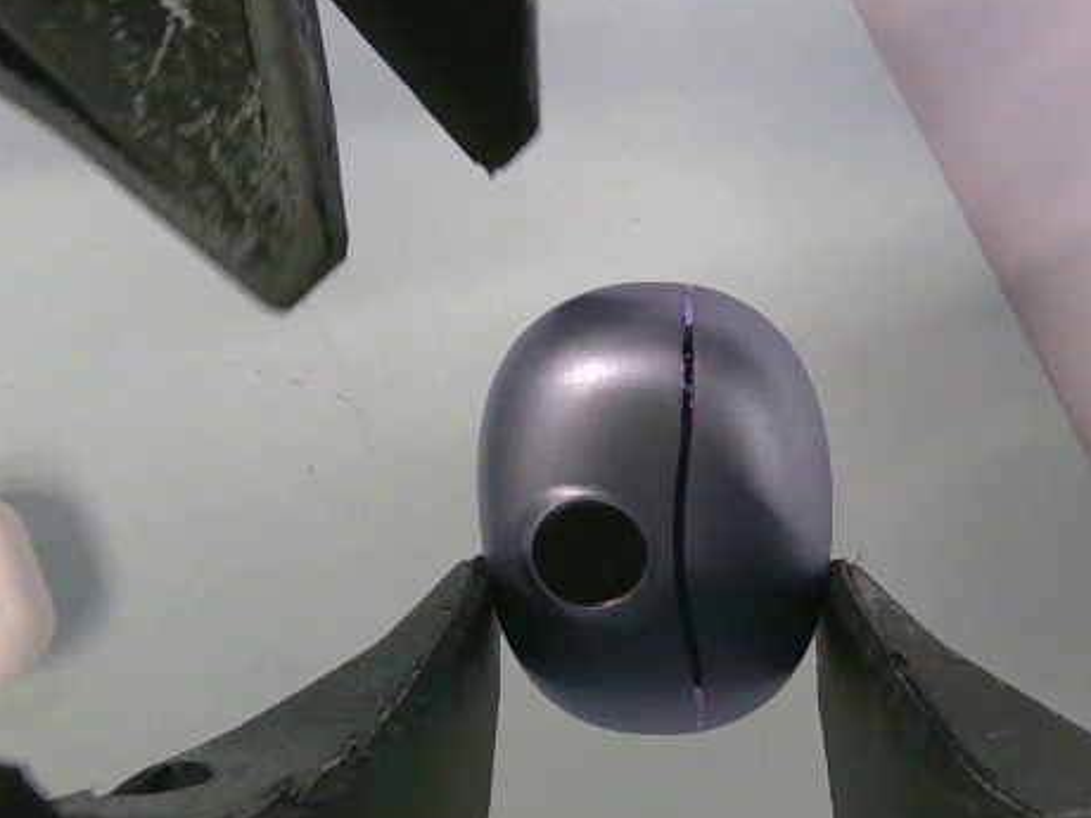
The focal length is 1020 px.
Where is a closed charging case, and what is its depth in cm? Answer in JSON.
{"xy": [655, 510], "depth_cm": 12.7}
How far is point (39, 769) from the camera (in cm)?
34.5
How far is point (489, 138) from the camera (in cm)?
18.6
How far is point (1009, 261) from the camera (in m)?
0.606
